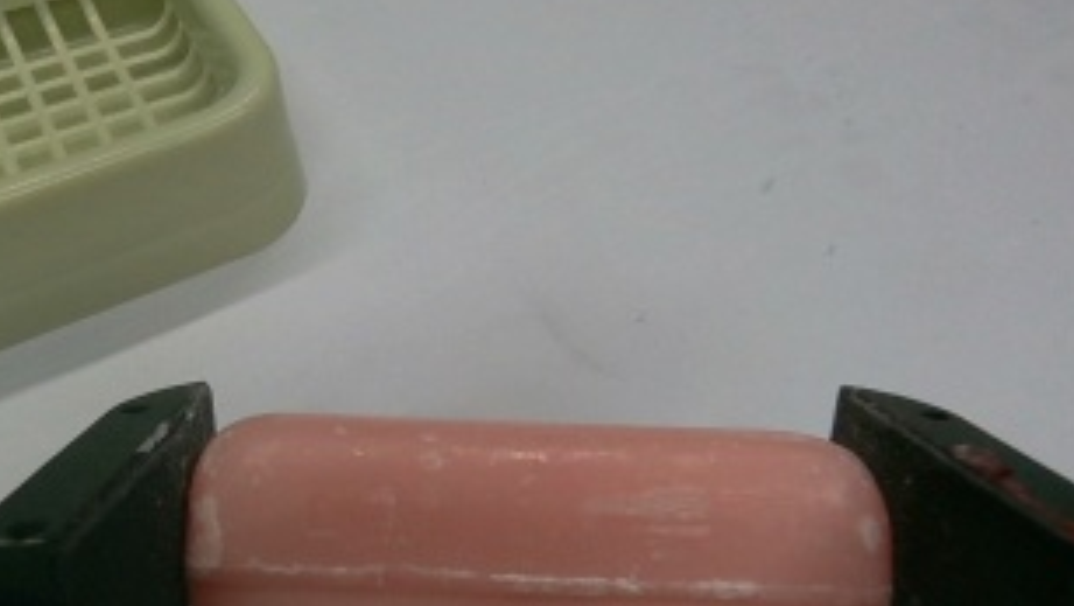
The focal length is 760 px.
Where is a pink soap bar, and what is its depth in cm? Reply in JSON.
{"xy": [606, 555], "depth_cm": 7.6}
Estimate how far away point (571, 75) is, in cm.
20.2
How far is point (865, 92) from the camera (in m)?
0.20
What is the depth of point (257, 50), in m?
0.15
